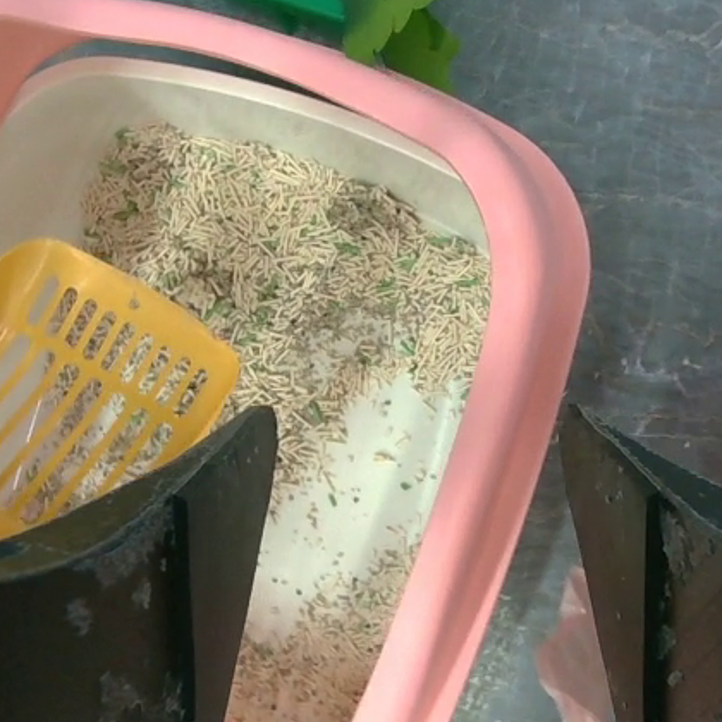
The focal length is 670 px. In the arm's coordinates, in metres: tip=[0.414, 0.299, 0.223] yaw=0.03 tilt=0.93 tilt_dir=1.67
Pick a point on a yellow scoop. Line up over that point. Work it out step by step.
Yellow scoop: pixel (59, 380)
Spot straight below the gripper: (453, 393)
Offset right in the image ~ -0.145 m
Offset up in the image ~ 0.009 m
Image right, in the arm's axes = (cos(yaw), sin(yaw)) = (cos(0.03), sin(0.03)) = (1.000, 0.030)
Image up, in the arm's axes = (-sin(yaw), cos(yaw)) = (-0.030, 1.000)
Move = offset right * image right + offset up * image up = -0.145 * (1.000, 0.030) + 0.009 * (-0.030, 1.000) = (-0.145, 0.005) m
Goal = tip + move = (0.414, 0.299) + (-0.145, 0.005) = (0.269, 0.304) m
Distance to move = sqrt((-0.145)**2 + 0.005**2) = 0.145 m
Lined up already (within 0.02 m)? 0.145 >= 0.02, so no
